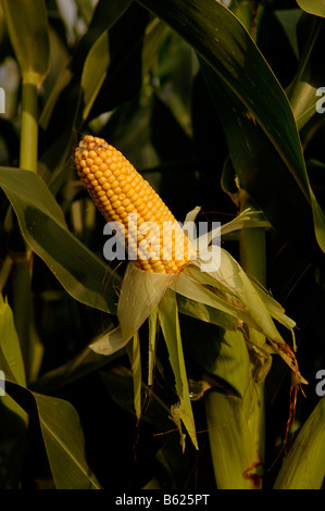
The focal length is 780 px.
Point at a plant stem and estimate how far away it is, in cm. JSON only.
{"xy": [26, 256], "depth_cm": 100.9}
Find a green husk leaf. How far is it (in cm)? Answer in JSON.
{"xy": [177, 365], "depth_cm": 77.4}
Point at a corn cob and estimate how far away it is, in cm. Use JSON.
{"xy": [132, 207], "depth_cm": 75.6}
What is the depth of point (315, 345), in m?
1.017
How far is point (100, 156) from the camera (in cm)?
73.5
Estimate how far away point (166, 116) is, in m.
1.176
